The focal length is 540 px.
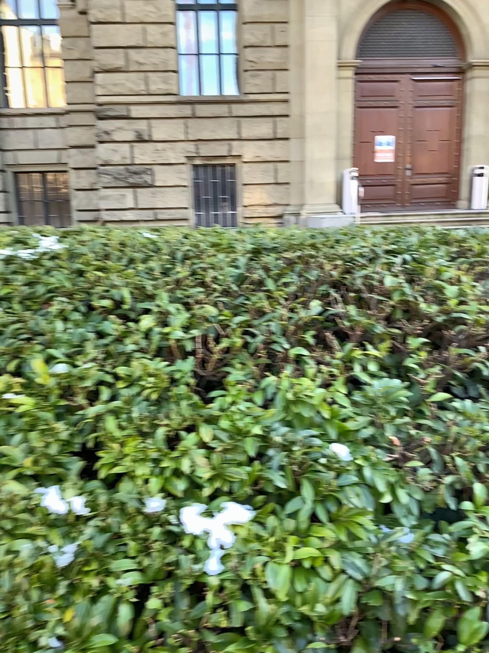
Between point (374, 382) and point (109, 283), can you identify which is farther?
point (109, 283)

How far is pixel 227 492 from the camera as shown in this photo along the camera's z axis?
144 centimetres

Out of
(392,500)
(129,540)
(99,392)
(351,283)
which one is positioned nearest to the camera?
(129,540)

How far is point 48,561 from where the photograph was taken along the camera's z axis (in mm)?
1272

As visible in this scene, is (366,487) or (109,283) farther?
(109,283)

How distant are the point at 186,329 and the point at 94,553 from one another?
0.85m

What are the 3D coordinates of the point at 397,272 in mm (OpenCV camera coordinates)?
(660, -198, 2312)

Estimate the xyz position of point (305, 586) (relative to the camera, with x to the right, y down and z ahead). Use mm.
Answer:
(144, 619, 1250)

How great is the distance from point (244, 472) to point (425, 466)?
1.63 ft

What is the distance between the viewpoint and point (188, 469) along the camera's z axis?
4.78ft

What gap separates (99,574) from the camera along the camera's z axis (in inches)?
49.3

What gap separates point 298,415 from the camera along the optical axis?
1593mm

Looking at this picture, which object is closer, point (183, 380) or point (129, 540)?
point (129, 540)

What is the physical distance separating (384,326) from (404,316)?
0.32 feet

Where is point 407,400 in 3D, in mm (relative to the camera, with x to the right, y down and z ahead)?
(539, 266, 1773)

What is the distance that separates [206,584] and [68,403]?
67 centimetres

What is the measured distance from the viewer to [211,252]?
7.64 feet

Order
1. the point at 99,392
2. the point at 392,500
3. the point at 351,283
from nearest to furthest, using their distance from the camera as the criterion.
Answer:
the point at 392,500 < the point at 99,392 < the point at 351,283

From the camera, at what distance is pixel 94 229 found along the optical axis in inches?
99.0

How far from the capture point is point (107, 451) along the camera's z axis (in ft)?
4.86

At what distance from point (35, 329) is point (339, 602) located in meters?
1.28

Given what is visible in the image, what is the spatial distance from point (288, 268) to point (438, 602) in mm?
1398

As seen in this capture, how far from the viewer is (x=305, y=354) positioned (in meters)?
1.83
